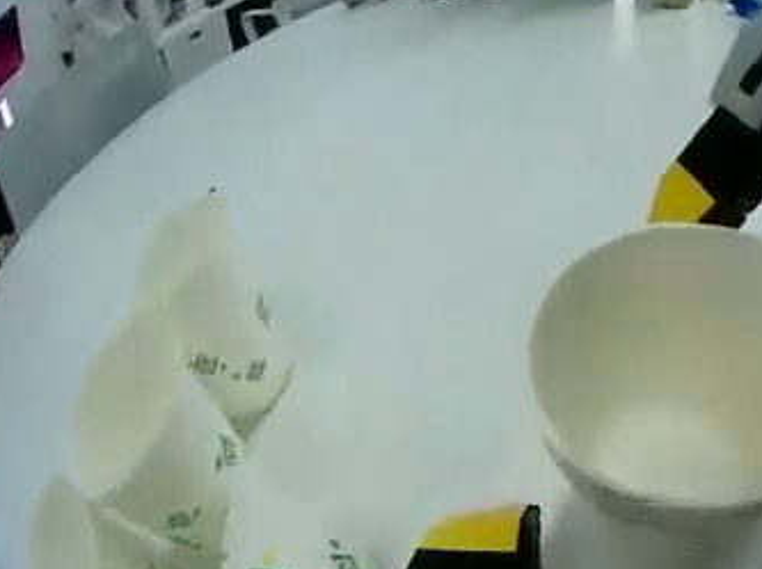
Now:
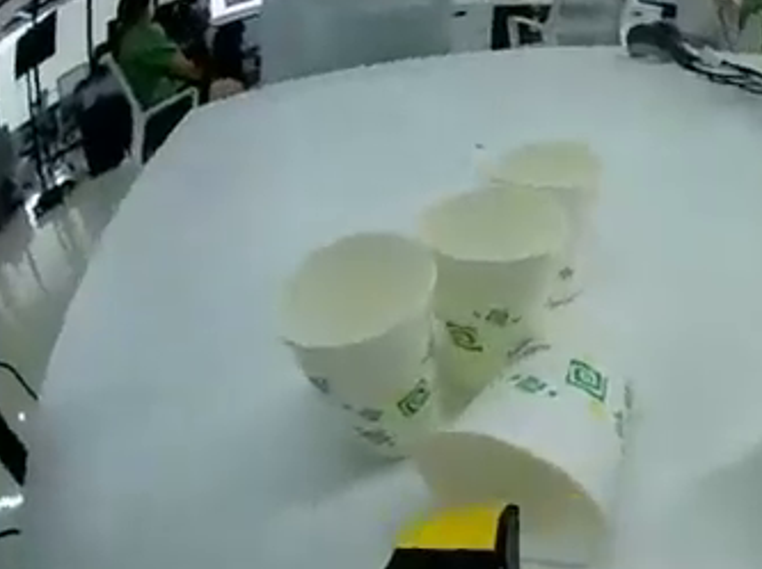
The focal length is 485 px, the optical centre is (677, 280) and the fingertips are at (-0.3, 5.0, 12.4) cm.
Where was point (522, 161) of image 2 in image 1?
[158, 260]
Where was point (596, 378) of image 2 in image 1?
out of view
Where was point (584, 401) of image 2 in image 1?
out of view
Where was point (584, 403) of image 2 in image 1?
out of view
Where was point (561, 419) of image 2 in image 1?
out of view
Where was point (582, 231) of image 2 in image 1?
[236, 319]
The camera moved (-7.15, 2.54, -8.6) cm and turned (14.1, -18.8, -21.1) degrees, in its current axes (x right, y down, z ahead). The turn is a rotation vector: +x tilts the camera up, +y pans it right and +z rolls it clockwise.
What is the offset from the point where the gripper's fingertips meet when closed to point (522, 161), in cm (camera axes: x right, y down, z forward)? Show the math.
Match in image 1: (158, 260)
Lens distortion: too large to triangulate
Depth ~ 26.2 cm
Right of the camera ~ -8.9 cm
Down from the camera ~ -6.8 cm
Offset = (right, down, depth) - fingertips = (-8.9, -6.8, 26.2) - (-0.3, 5.0, 12.4) = (-8.6, -11.8, 13.8) cm
If I closed now, would that point be between the fingertips? no
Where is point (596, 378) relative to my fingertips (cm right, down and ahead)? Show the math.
Match in image 1: out of view, so can't triangulate
Depth ~ 17.6 cm
Right of the camera ~ -3.0 cm
Down from the camera ~ 3.7 cm
Offset = (right, down, depth) - fingertips = (-3.0, 3.7, 17.6) - (-0.3, 5.0, 12.4) = (-2.7, -1.3, 5.2) cm
If I closed now, would that point be between the fingertips? no
